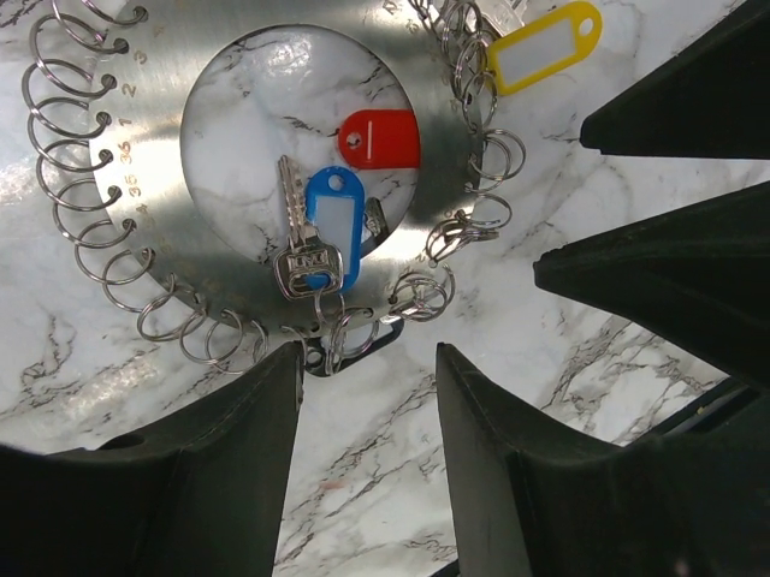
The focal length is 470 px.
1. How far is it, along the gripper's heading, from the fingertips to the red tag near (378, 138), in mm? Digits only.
78
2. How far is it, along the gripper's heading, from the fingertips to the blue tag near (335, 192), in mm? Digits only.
64
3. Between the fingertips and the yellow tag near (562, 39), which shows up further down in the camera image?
The fingertips
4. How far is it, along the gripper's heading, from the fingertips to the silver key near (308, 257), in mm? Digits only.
45
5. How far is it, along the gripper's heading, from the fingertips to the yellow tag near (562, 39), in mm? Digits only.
112
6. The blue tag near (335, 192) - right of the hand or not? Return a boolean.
False
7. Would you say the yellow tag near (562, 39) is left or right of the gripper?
right
